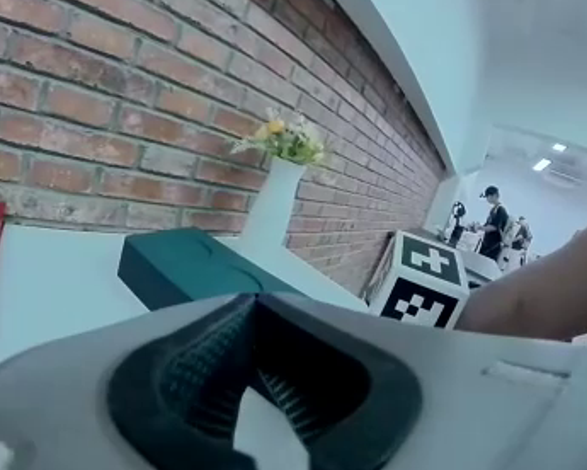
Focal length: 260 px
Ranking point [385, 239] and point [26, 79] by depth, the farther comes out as point [385, 239].
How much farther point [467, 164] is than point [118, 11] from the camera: 2278 millimeters.
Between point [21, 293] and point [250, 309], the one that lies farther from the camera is point [21, 293].
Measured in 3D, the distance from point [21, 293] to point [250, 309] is 314 millimeters.
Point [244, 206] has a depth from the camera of 653 millimeters.
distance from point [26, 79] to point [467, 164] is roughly 3279 millimeters
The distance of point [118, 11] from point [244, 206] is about 512 millimeters.
